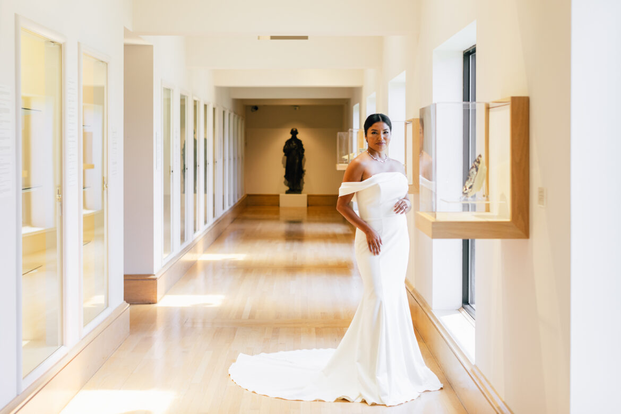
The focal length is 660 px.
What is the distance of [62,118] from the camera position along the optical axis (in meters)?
4.00

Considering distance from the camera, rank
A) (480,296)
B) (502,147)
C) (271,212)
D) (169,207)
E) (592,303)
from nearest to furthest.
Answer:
(592,303) → (502,147) → (480,296) → (169,207) → (271,212)

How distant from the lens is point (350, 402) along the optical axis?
396cm

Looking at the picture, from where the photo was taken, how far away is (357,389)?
4027 millimetres

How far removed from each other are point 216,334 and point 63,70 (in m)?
2.53

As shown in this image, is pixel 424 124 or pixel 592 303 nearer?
pixel 592 303

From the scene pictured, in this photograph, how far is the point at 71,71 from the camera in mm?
4117

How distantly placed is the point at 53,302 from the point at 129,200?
3.09 m

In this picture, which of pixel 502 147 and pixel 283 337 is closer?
pixel 502 147

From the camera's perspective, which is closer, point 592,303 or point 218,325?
point 592,303

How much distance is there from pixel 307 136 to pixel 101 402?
16.6 metres

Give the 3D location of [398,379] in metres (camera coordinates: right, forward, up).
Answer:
(0.54, 4.05, -1.05)

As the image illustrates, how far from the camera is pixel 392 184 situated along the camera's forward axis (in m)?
4.08

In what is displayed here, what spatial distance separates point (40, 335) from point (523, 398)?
2.58 meters

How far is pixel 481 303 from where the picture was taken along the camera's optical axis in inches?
147

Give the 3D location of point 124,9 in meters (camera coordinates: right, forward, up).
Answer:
(-1.52, 5.46, 1.62)

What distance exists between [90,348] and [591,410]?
3.19 m

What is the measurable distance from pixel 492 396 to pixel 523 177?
1.18 m

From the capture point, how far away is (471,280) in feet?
17.2

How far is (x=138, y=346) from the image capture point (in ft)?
17.0

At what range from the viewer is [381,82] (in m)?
8.41

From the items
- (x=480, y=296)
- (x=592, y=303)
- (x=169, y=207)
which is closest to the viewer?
(x=592, y=303)

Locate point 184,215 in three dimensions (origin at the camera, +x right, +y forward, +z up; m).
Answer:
(-1.68, 8.89, -0.11)
